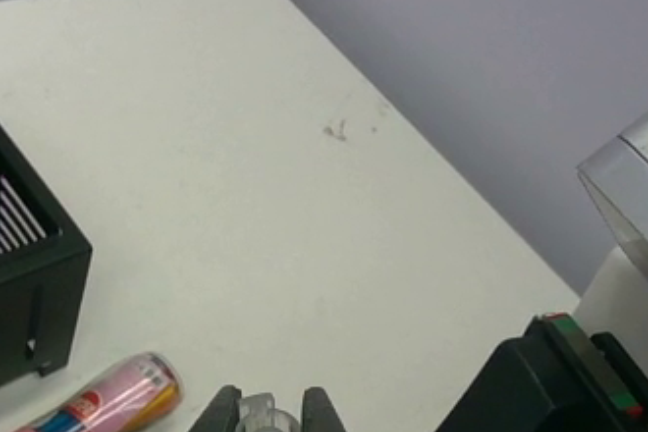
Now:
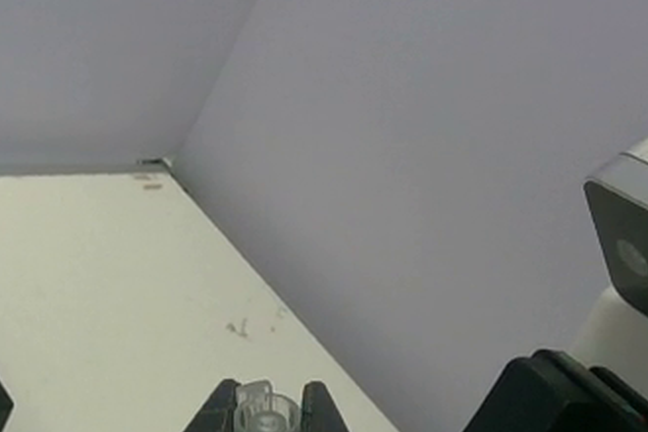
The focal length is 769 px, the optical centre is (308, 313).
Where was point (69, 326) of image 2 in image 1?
[158, 148]
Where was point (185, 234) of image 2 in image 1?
[273, 31]
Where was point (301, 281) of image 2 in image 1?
[403, 72]
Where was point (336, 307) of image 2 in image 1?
[443, 98]
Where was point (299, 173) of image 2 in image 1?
out of view
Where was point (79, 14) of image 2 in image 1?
out of view
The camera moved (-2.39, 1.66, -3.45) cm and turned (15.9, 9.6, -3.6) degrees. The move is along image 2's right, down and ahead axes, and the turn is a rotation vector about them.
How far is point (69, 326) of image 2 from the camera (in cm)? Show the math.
Same point in image 1: (158, 148)
Lens distortion: small
Without the rotation = (158, 148) rotated by (-15.9, -9.6, 3.6) degrees = (27, 348)
Disparity in x = 27 - 69 = -42 px
Pixels from centre = 27 - 308 = -281 px
Depth = (focal length · move right - pixels from centre · move ahead) / disparity = (769 · (-2.39) - (-281) · (-3.45)) / (-42) = (-1837.91 - 969.45) / (-42) = -2807.36 / (-42) = 66.8 cm
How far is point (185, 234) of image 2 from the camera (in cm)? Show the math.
Same point in image 1: (273, 31)
Lens distortion: small
Without the rotation = (273, 31) rotated by (-15.9, -9.6, 3.6) degrees = (158, 248)
Disparity in x = 158 - 185 = -27 px
Pixels from centre = 158 - 308 = -150 px
Depth = (focal length · move right - pixels from centre · move ahead) / disparity = (769 · (-2.39) - (-150) · (-3.45)) / (-27) = (-1837.91 - 517.5) / (-27) = -2355.41 / (-27) = 87.2 cm
